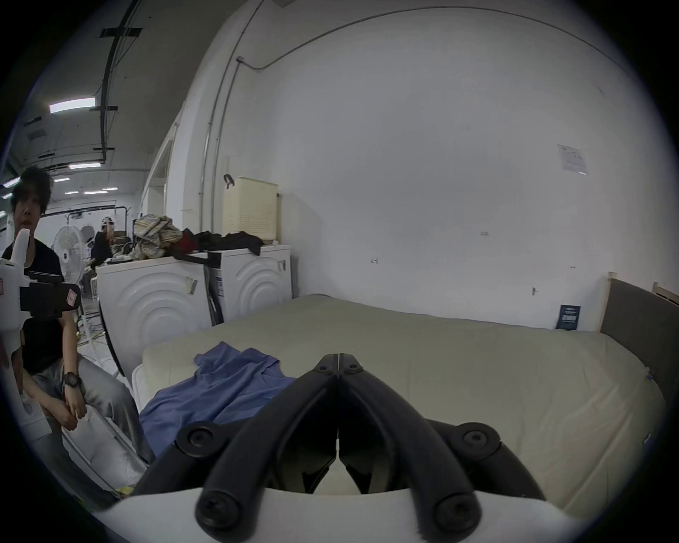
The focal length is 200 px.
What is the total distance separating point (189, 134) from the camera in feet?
4.074

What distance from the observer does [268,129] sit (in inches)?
61.62

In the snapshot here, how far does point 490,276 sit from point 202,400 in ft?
4.271

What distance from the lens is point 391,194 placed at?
1.116 meters

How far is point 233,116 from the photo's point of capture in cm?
153.3

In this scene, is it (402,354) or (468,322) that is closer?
(402,354)

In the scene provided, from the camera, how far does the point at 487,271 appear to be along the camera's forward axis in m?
0.888

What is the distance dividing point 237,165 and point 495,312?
8.212 feet

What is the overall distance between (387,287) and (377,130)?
3.363 ft

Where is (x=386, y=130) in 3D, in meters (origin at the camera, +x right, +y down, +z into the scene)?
(0.298, -0.902, 1.056)

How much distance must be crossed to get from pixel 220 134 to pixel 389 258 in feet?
6.614

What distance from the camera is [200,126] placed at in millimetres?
1272

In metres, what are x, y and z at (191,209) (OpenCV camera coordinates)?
(-1.325, -0.554, 1.422)

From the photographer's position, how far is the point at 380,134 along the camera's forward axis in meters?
1.081

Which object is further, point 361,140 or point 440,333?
point 361,140

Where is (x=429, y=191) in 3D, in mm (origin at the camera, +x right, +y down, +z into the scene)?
(504, -449, 999)

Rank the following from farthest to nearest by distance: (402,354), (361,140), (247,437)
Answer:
(361,140) > (402,354) > (247,437)

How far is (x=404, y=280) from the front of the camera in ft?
3.753

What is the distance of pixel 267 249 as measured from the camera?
1217 millimetres

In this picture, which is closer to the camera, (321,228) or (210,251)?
(210,251)

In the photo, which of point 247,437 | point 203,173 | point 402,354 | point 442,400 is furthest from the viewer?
point 203,173

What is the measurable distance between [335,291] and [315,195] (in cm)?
71.2

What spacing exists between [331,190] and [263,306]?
902 mm
